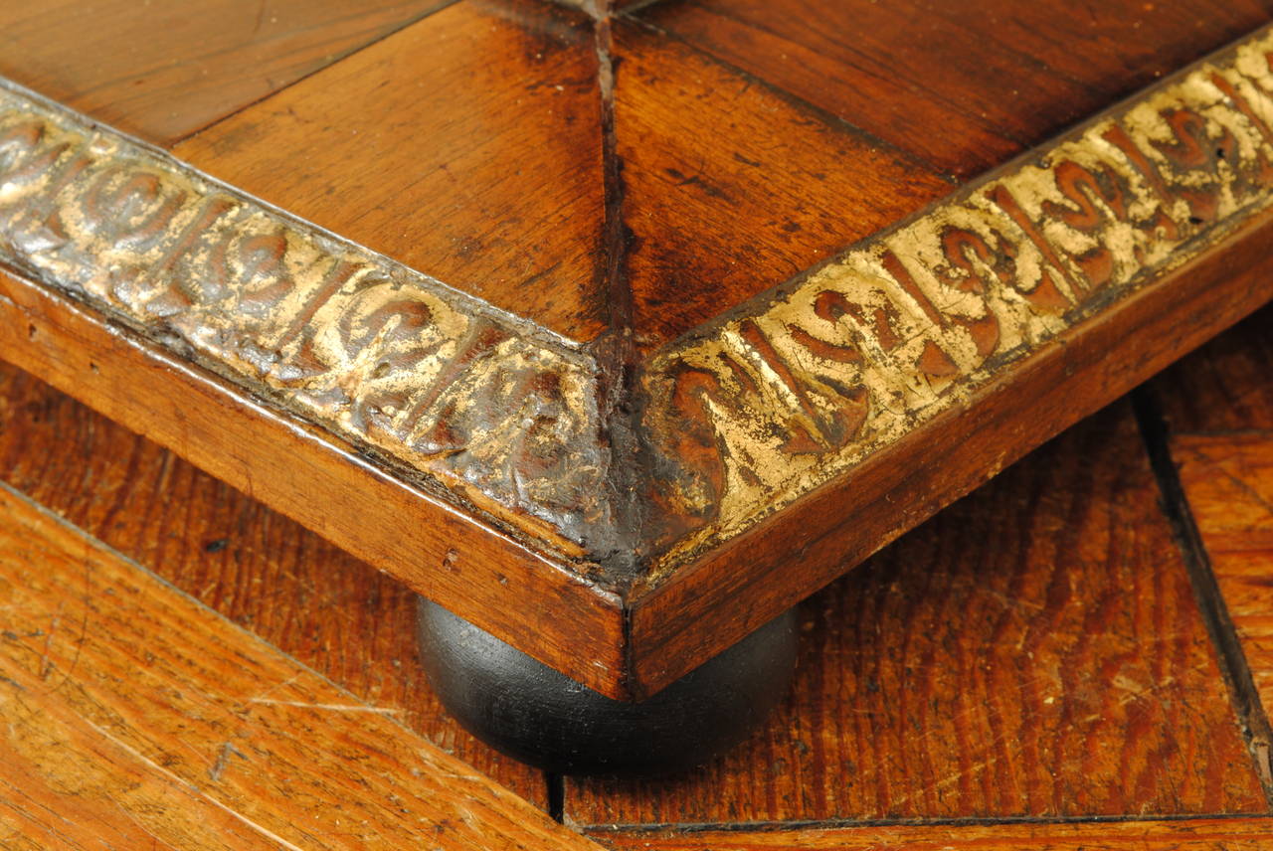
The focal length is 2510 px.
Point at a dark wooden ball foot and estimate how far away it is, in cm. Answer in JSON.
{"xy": [597, 719], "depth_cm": 42.8}
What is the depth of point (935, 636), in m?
0.475
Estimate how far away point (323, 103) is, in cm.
45.5
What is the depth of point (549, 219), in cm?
42.6
